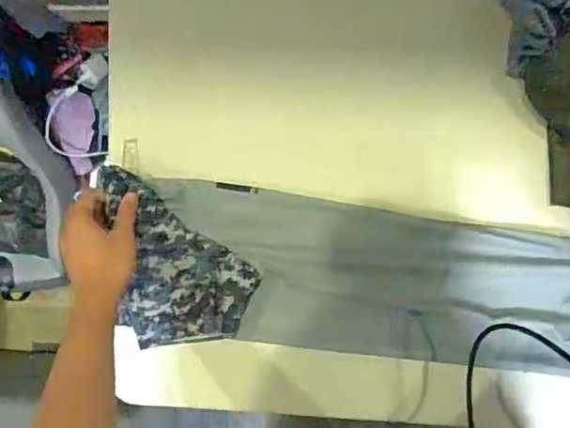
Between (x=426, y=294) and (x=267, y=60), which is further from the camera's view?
(x=267, y=60)

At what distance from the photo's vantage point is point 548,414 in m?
0.64

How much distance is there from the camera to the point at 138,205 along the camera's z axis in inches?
24.86

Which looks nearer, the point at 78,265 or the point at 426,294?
the point at 78,265

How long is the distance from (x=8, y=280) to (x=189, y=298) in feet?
2.64

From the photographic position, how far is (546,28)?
562 millimetres

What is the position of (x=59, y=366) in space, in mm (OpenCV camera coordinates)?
(-201, 138, 480)

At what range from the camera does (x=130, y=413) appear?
1.10 m

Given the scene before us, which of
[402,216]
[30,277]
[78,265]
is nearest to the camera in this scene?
[78,265]

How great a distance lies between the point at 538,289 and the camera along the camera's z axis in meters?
0.63

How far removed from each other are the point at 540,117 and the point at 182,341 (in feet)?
1.63

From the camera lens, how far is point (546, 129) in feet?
2.07

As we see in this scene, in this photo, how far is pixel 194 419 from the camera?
1.41 meters

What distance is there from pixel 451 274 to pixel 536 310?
0.10 metres

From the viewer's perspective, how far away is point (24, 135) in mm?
1068

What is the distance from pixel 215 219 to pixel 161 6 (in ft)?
0.94

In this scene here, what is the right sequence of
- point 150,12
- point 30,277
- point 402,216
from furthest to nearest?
point 30,277, point 150,12, point 402,216

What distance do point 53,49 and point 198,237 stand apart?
2.268 ft

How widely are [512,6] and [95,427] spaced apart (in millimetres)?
585

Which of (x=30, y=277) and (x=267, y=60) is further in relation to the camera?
(x=30, y=277)

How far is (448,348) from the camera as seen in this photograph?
64.0 cm

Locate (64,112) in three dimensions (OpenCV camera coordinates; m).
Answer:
(-0.449, -0.202, 1.133)

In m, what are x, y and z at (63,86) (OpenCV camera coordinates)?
(-0.444, -0.249, 1.120)
